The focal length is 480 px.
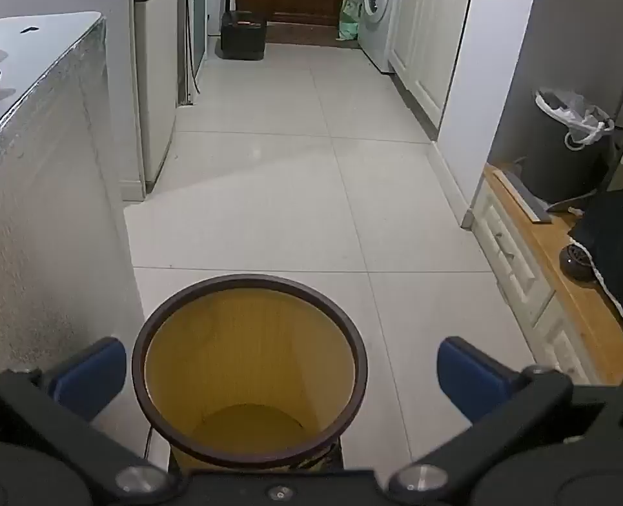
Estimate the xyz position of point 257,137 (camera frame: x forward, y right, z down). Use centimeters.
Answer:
(188.7, -21.6, -46.4)

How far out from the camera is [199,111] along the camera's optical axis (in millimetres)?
2013

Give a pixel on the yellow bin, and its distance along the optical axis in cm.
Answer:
(250, 375), 68.5 cm

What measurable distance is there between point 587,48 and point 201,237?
127.2 centimetres

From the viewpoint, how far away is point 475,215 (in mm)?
1516

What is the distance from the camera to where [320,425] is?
0.661m

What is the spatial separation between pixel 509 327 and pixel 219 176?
1.070 metres

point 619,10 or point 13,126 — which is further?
point 619,10

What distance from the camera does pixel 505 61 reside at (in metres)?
1.263

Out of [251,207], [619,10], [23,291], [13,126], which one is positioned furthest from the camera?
[251,207]

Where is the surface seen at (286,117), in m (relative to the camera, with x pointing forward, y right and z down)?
(2.047, -0.108, -0.590)

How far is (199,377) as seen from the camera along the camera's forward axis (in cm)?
64.6

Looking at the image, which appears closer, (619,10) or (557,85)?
(619,10)

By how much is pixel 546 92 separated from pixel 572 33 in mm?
195

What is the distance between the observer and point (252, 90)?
223.1cm

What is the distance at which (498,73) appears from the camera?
51.57 inches

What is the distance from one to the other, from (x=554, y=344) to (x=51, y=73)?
1176 mm

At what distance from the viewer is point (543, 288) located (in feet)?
3.722
